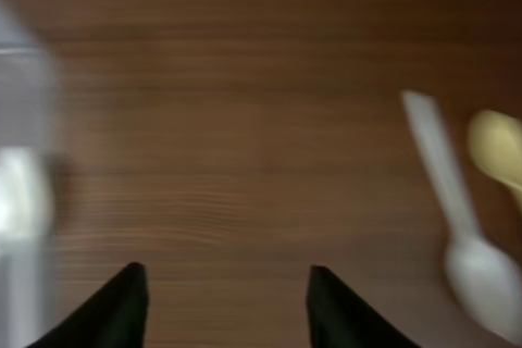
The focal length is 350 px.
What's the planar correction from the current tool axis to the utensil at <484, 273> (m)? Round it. It's 0.17 metres right and 0.10 metres down in the gripper's frame.
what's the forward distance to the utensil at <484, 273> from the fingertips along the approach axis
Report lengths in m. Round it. Roughly 0.11 metres ahead of the tips.
